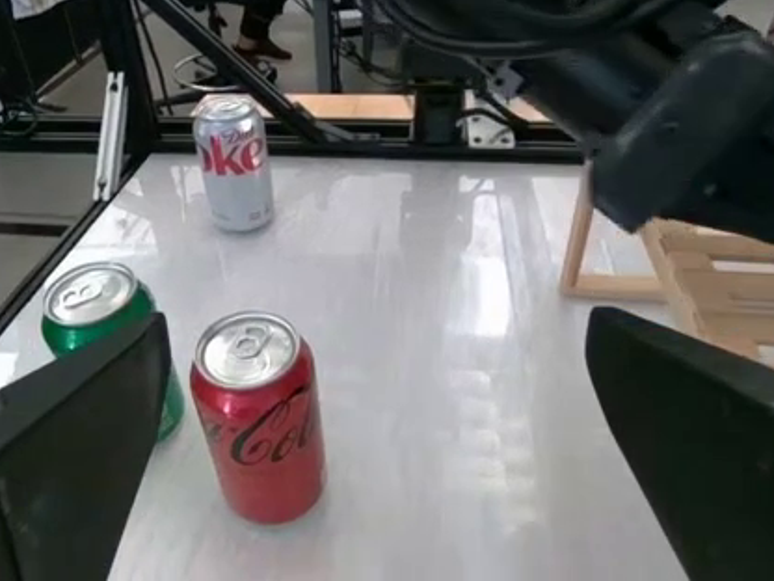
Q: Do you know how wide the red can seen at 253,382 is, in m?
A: 0.061 m
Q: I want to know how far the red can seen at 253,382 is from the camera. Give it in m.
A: 0.293 m
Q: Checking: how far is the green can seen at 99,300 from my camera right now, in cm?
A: 34.9 cm
